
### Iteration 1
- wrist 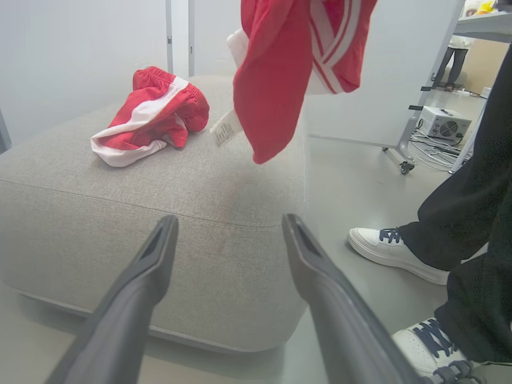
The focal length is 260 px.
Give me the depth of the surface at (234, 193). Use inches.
13.1 inches

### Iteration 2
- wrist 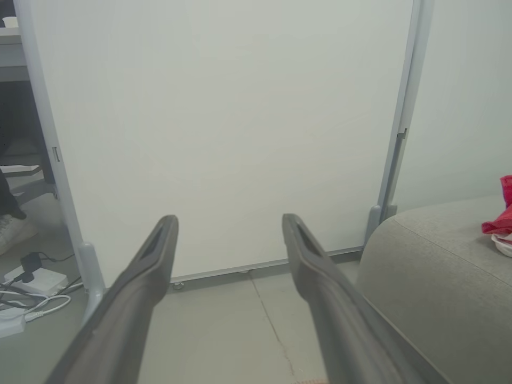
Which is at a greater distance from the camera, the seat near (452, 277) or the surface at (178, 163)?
The surface at (178, 163)
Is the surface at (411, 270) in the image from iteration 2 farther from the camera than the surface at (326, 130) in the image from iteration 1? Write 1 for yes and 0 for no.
0
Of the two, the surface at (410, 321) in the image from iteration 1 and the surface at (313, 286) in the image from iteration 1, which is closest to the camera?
The surface at (313, 286) in the image from iteration 1
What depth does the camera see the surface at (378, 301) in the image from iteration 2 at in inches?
24.9 inches
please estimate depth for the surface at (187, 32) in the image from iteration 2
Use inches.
21.1 inches
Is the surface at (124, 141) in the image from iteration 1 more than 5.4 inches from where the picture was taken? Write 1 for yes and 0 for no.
1
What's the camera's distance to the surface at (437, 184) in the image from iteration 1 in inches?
47.1 inches
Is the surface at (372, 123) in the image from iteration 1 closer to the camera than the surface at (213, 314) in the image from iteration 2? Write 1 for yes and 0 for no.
0
